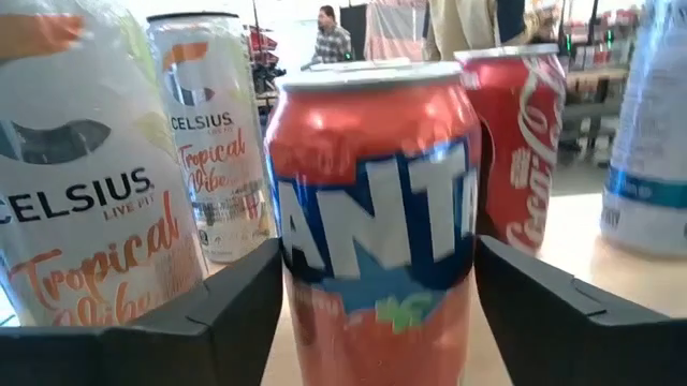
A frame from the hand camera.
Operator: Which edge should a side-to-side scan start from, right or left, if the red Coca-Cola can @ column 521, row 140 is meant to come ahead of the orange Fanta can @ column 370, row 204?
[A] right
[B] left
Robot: [A]
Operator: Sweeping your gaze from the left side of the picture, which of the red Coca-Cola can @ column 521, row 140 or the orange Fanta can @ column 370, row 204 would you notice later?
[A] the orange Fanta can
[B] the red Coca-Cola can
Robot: [B]
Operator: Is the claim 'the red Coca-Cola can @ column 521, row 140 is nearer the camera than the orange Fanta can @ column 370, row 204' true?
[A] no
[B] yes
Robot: [A]
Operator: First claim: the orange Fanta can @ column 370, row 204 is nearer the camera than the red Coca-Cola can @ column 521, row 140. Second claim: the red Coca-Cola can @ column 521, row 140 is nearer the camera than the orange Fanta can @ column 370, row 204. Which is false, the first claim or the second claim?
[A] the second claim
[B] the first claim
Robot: [A]
